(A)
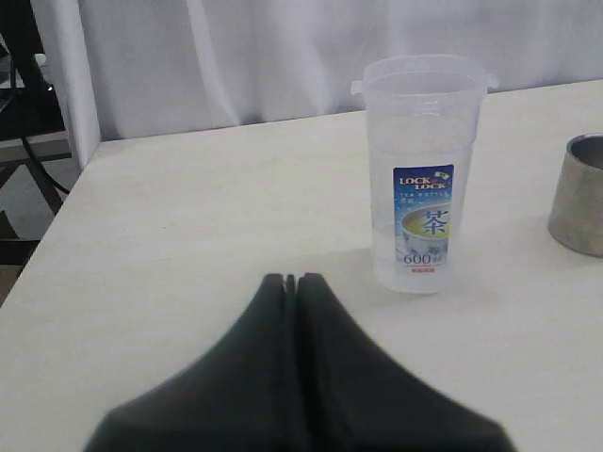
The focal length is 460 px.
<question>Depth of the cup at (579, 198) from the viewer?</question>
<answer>36.8 centimetres.</answer>
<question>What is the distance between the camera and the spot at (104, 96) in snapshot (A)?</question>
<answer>63.6 centimetres.</answer>
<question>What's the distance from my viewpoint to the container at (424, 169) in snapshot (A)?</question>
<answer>30.0 centimetres.</answer>
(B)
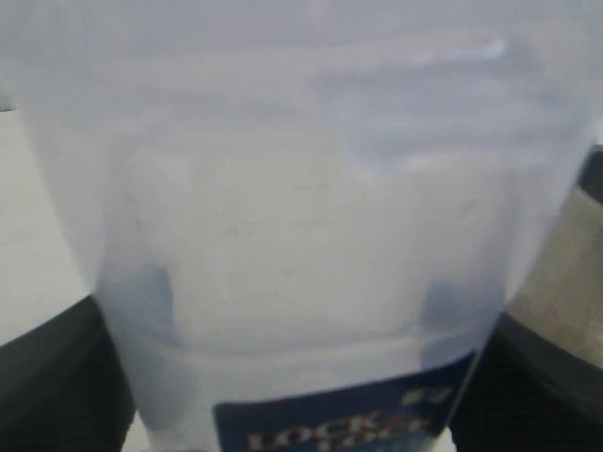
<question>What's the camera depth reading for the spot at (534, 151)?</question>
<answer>29.0 centimetres.</answer>
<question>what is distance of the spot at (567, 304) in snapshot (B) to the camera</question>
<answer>20.0 centimetres.</answer>
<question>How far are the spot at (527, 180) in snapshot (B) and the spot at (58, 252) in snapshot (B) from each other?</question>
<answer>27.0 centimetres.</answer>
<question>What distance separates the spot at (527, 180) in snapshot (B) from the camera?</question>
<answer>28.3 centimetres.</answer>
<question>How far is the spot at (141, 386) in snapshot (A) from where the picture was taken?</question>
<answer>31.8 centimetres.</answer>
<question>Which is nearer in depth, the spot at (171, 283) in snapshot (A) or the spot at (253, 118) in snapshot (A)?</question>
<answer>The spot at (171, 283) in snapshot (A).</answer>
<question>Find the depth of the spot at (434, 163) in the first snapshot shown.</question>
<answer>29.7 centimetres.</answer>
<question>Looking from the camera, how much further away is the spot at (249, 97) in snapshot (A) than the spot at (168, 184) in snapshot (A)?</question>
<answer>10.2 centimetres.</answer>
